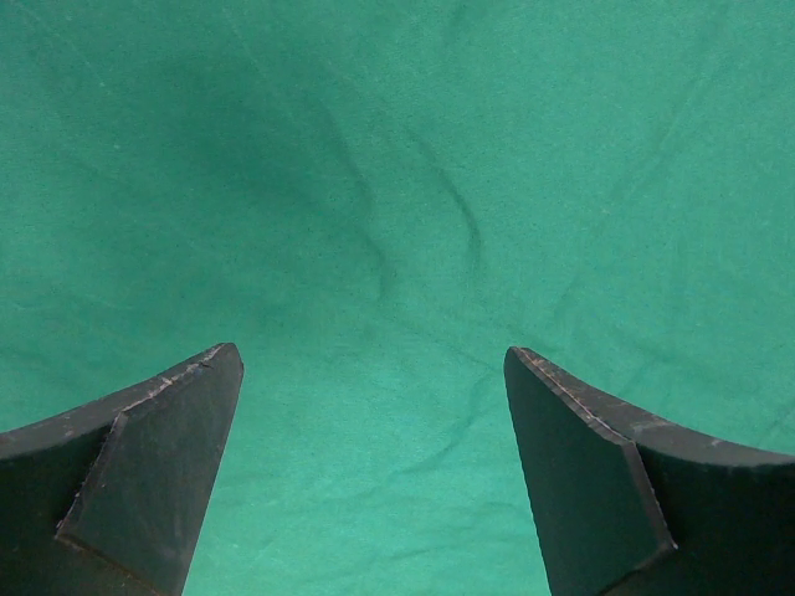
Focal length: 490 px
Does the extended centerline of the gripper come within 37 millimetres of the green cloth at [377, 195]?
yes
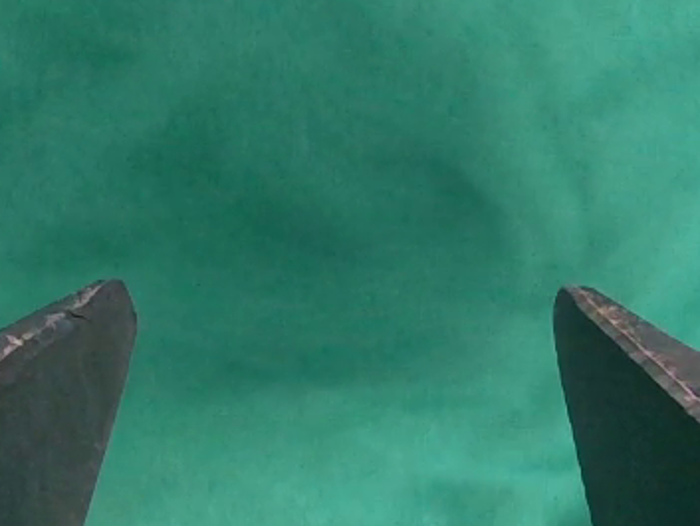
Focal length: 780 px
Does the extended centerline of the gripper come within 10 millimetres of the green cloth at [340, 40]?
no
